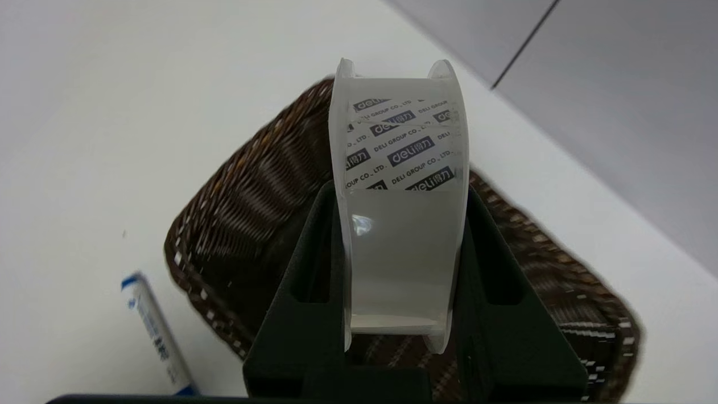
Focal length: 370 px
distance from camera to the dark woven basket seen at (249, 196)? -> 290 millimetres
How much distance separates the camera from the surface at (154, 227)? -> 352 millimetres
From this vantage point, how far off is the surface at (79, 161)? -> 364 millimetres
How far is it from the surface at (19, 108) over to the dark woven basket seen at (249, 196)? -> 285 millimetres
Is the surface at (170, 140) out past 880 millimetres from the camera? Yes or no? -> No
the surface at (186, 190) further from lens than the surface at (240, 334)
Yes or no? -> Yes
